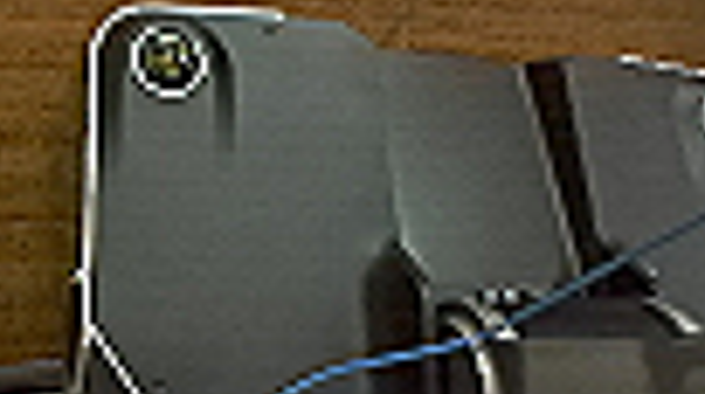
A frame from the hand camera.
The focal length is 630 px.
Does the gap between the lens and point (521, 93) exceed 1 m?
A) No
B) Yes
A)
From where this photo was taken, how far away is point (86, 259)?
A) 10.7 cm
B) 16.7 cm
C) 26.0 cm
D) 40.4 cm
D)
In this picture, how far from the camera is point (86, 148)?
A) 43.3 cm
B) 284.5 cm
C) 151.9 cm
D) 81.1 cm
A)
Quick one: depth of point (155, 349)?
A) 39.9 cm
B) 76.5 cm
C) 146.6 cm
A)
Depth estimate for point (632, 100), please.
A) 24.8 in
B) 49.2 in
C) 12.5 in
A)
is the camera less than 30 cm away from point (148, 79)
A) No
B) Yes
A)
